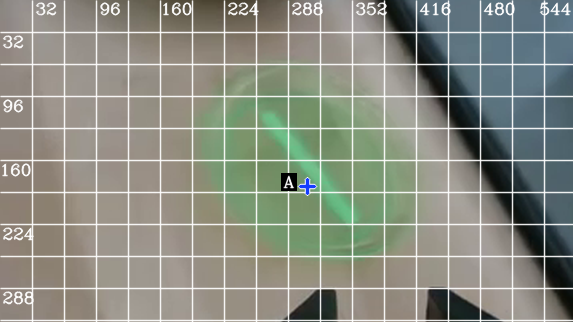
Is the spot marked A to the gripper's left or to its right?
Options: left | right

left

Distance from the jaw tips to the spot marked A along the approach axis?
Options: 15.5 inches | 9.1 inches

9.1 inches

